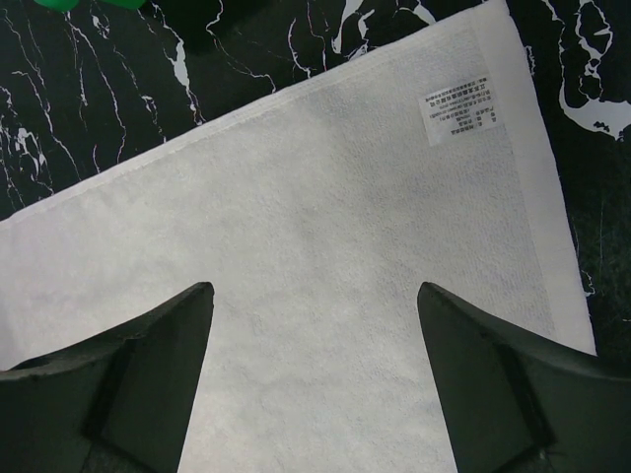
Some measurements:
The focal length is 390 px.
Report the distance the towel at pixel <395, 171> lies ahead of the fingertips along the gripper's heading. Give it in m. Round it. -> about 0.08 meters
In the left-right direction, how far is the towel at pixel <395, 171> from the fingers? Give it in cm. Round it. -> right 4 centimeters
